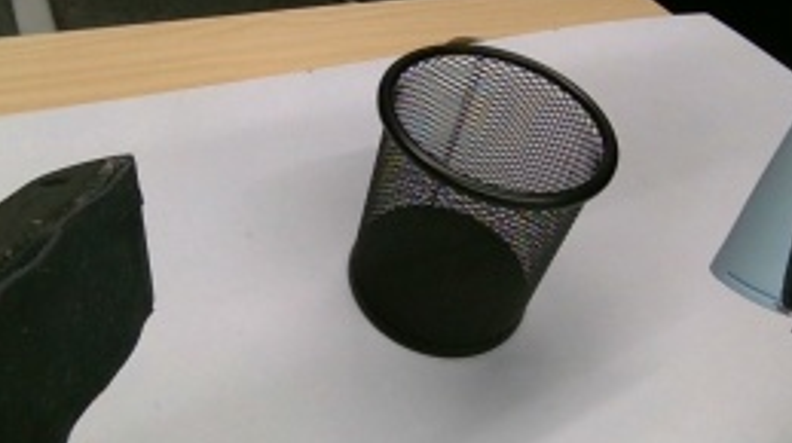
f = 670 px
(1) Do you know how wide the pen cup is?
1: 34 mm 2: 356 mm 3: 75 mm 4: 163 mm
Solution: 3
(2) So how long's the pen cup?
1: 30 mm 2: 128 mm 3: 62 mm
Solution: 2
